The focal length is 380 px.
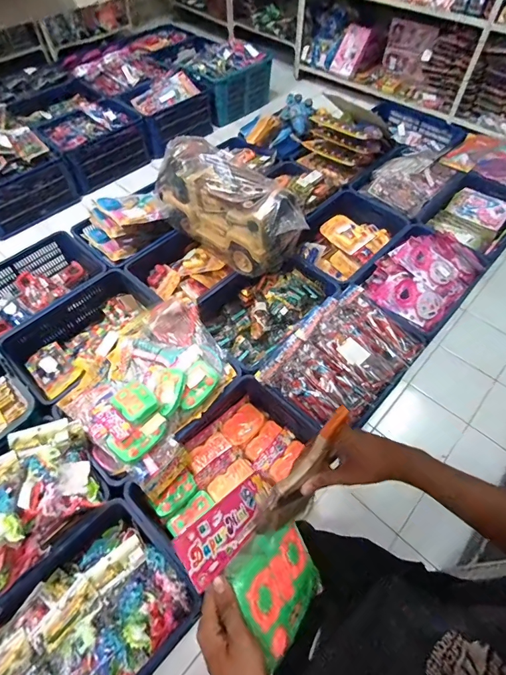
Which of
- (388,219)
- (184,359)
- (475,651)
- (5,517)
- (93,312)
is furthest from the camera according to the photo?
(388,219)

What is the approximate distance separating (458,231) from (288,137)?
116.8 cm

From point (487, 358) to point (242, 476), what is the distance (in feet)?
4.505

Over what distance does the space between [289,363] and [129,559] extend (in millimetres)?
833

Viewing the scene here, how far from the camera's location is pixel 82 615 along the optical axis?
109.4cm

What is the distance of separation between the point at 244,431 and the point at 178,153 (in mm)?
1216

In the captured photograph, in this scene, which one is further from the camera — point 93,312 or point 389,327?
point 93,312

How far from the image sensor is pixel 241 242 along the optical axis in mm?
1633

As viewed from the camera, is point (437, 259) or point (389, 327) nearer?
point (389, 327)

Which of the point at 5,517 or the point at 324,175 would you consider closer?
the point at 5,517

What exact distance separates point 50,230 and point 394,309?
2.187m

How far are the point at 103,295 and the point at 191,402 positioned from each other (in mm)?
858

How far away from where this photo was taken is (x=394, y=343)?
152.2cm

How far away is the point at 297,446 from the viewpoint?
4.926ft

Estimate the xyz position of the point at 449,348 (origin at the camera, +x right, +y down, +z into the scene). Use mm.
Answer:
(1004, 56, 1919)

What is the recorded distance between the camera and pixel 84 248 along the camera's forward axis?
194.3 centimetres

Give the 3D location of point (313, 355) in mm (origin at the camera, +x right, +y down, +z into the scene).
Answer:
(234, 70, 1449)

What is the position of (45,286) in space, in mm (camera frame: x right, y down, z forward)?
(-1076, -263, 1952)

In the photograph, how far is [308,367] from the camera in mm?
1431

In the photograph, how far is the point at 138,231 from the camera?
1897 mm

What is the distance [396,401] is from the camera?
6.279 ft

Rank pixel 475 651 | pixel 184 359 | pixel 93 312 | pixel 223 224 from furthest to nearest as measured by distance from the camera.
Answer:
1. pixel 93 312
2. pixel 223 224
3. pixel 184 359
4. pixel 475 651

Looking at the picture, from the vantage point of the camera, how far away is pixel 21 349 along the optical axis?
172.1cm
